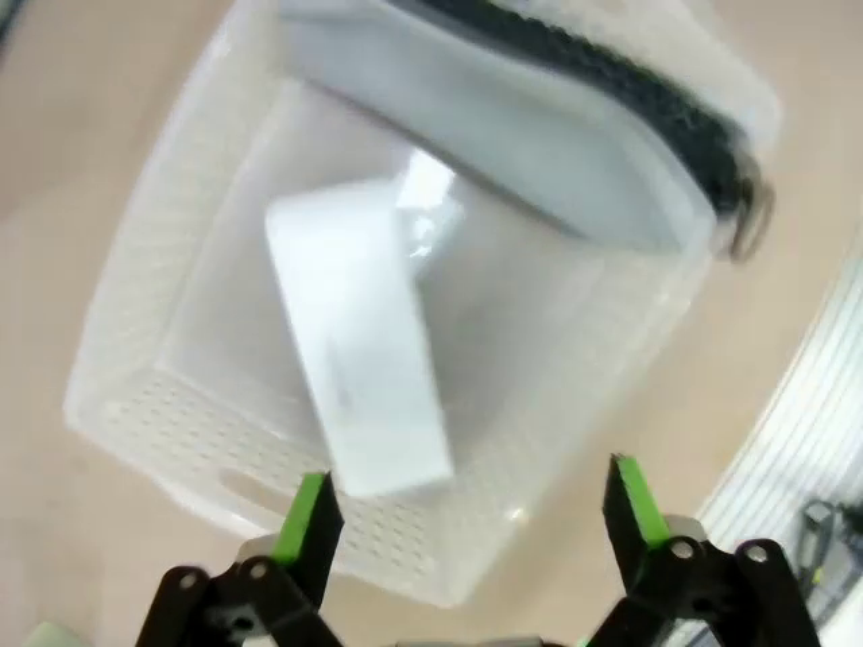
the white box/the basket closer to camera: white box
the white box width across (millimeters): 51
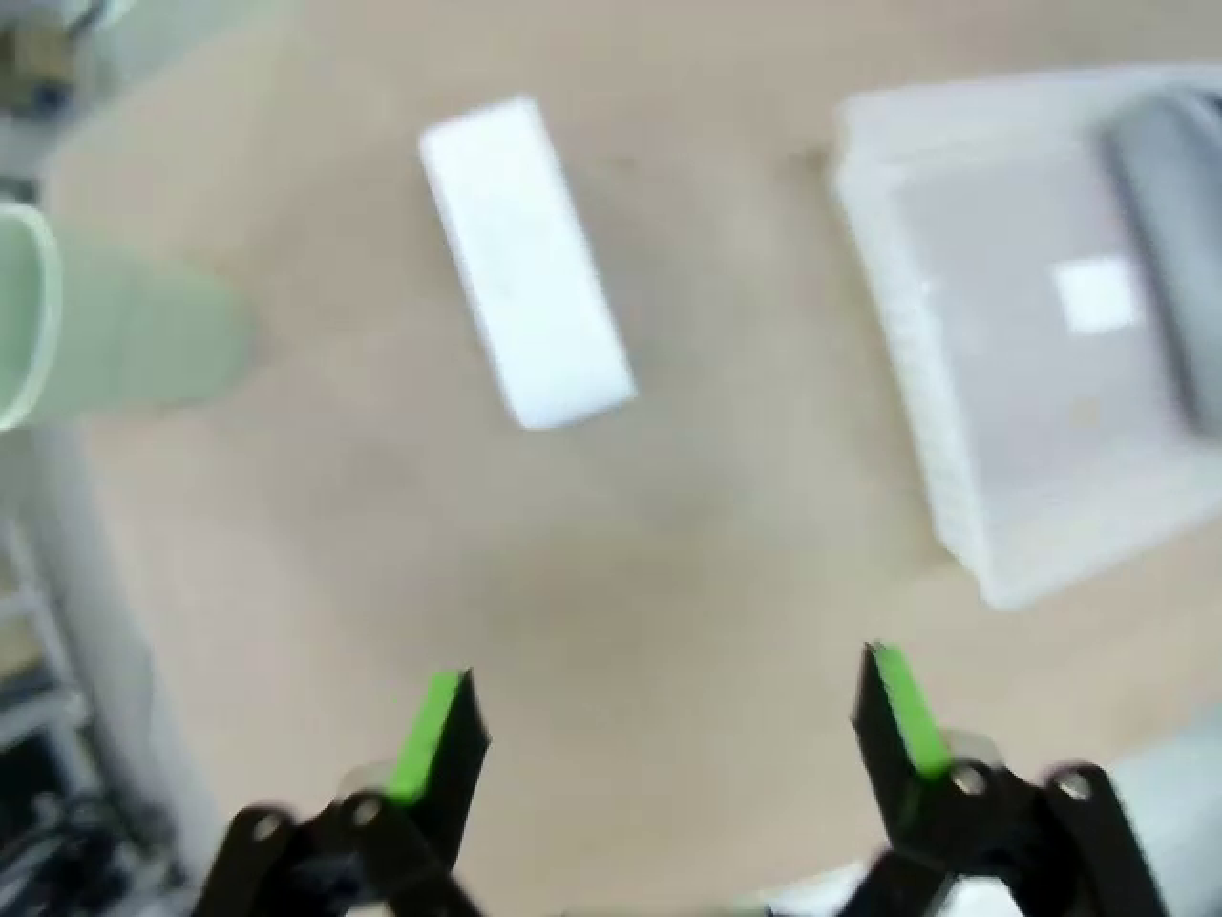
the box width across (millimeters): 51
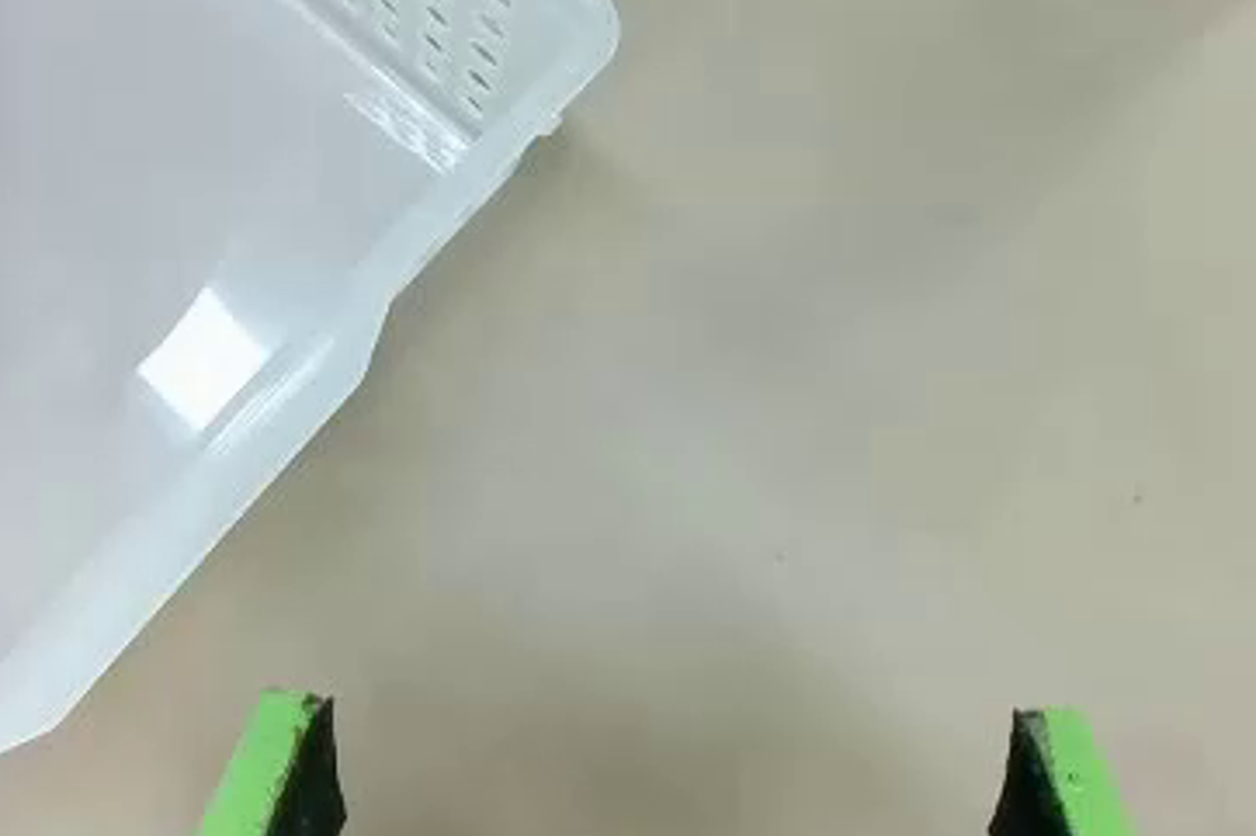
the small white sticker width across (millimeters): 24
